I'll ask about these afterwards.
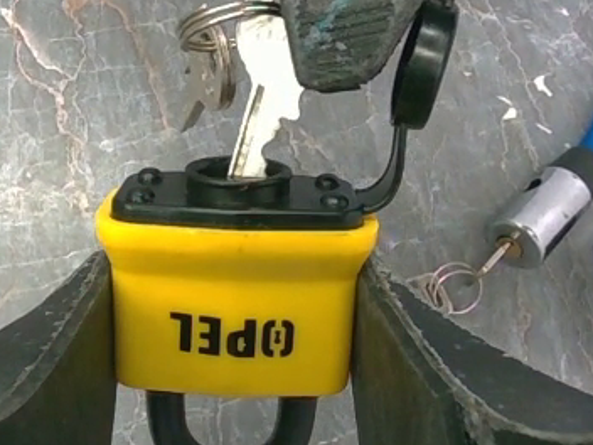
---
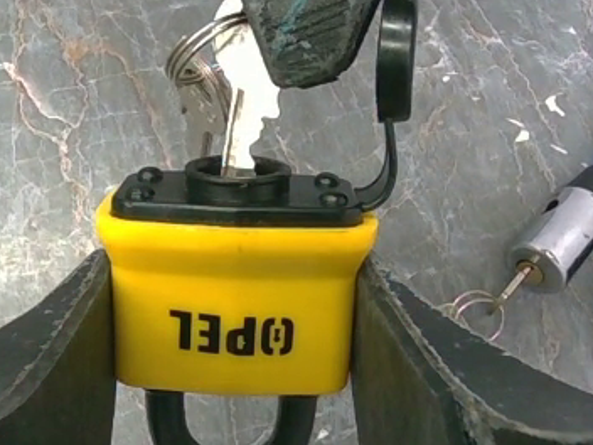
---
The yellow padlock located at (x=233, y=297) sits 4.9 in from the camera.
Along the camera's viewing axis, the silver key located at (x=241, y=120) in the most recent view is 5.2 in out.
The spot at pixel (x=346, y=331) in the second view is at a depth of 5.2 in.
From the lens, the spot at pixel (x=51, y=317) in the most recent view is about 4.1 in away.
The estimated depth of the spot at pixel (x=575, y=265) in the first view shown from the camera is 12.8 in.
